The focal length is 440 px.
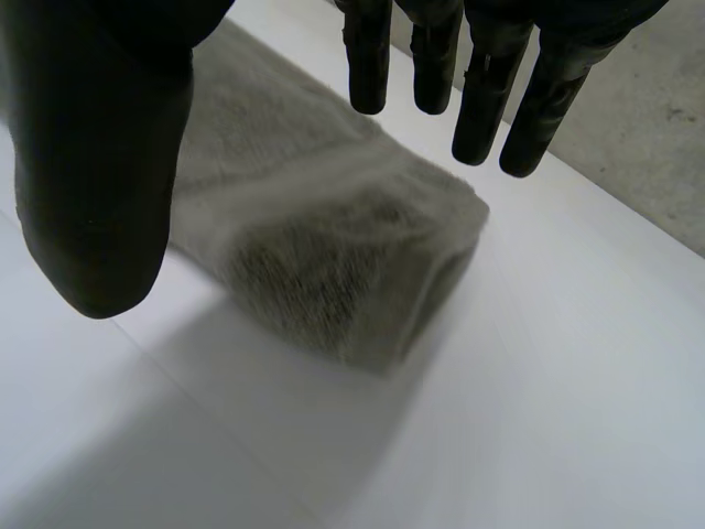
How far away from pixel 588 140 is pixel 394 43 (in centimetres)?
28.4

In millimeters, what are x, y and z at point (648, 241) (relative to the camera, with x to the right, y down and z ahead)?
(329, -21, 472)

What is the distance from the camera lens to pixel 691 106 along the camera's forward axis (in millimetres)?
464

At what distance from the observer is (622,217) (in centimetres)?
49.0

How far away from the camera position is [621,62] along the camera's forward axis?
0.48 m

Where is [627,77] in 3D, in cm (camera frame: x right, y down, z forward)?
(31.3, -20.6, 48.2)

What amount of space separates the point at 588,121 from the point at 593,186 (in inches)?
3.08

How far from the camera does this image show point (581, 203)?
1.536 feet

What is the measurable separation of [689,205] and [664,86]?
140 millimetres

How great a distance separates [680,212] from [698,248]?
5.0cm

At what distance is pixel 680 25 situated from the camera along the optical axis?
0.44 meters

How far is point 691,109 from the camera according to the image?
1.527 feet

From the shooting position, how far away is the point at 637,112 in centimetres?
49.0

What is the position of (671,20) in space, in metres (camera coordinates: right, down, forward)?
(0.334, -0.249, 0.446)

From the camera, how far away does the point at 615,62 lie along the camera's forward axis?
0.48 meters

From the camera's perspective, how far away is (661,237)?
1.647ft

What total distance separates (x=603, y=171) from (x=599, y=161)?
0.01 metres
